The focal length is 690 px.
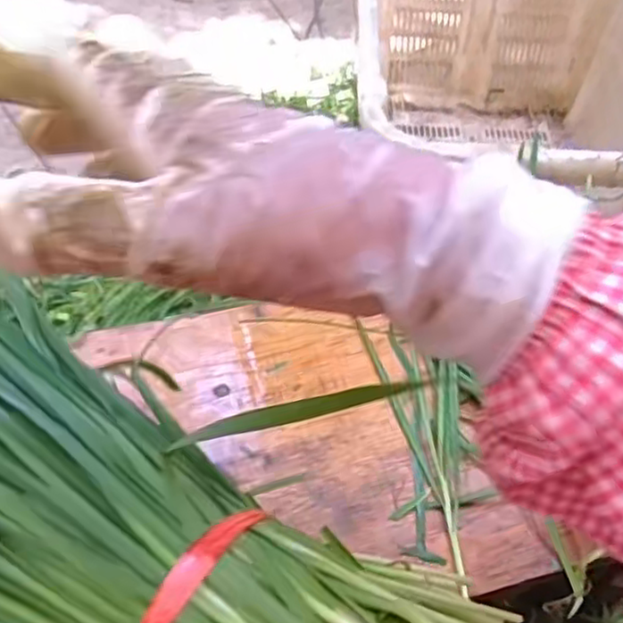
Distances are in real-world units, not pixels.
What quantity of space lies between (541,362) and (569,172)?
0.555 m

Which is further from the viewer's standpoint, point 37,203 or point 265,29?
point 265,29

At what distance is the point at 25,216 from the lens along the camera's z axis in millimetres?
176

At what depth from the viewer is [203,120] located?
0.191 m

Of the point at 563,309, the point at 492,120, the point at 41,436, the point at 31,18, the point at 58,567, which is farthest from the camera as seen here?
the point at 31,18

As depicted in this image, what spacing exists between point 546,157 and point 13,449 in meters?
0.578

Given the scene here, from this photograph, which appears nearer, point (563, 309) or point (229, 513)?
point (563, 309)

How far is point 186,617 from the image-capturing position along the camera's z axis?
220 millimetres

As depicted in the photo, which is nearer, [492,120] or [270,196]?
[270,196]

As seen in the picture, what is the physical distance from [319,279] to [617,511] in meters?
0.107

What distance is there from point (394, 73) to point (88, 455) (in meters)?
1.126

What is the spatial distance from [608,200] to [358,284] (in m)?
0.632

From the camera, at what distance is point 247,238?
0.573 ft

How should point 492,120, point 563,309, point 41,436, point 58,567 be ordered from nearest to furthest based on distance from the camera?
point 563,309
point 58,567
point 41,436
point 492,120

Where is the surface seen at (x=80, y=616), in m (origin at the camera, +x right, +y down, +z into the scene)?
(-0.077, 0.103, 0.224)

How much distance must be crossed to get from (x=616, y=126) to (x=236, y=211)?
106.5cm

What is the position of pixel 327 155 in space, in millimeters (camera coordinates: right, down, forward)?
(4, -38, 180)

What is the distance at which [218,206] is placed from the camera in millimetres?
175

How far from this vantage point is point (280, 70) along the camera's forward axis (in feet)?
4.285

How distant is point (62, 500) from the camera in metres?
0.238

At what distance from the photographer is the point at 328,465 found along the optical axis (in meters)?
0.515

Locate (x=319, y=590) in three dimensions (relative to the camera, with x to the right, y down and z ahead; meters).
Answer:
(0.003, 0.097, 0.226)

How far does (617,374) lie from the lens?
6.45 inches
